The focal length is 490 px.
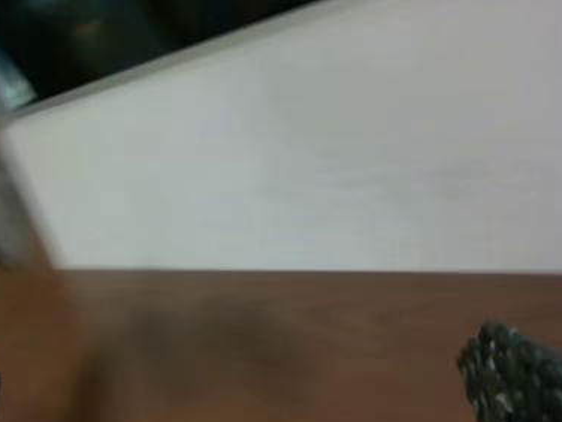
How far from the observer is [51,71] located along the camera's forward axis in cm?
86.8

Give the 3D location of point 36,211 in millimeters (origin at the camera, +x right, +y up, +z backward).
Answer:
(-545, -3, -1021)

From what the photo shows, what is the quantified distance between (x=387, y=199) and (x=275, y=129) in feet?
0.589

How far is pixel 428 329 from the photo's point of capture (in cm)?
56.1

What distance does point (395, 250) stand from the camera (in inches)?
27.41

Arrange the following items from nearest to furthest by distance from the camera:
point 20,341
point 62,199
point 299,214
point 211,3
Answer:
point 211,3 < point 299,214 < point 20,341 < point 62,199

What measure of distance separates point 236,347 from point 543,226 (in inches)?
15.43

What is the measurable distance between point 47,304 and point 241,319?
0.473 meters

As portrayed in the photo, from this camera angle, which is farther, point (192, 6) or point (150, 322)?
point (150, 322)

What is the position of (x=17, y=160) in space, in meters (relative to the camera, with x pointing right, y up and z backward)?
(-0.567, 0.107, -0.973)

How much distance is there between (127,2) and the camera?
2.397 feet

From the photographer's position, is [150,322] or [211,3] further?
[150,322]

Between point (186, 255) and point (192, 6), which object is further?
point (186, 255)

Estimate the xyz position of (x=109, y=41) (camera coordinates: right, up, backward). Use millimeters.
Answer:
(-289, 287, -779)

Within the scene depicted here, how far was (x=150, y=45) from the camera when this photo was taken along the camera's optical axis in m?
0.744

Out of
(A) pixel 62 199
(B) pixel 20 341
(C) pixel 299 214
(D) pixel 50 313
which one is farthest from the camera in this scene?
(A) pixel 62 199

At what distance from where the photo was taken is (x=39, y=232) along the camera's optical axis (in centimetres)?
104.9

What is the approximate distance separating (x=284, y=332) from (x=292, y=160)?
237 millimetres

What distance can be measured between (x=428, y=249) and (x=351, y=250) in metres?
0.104

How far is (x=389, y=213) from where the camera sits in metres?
0.676

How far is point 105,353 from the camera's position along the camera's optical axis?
69.7cm

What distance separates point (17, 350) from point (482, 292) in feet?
2.346

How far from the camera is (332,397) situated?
509 mm
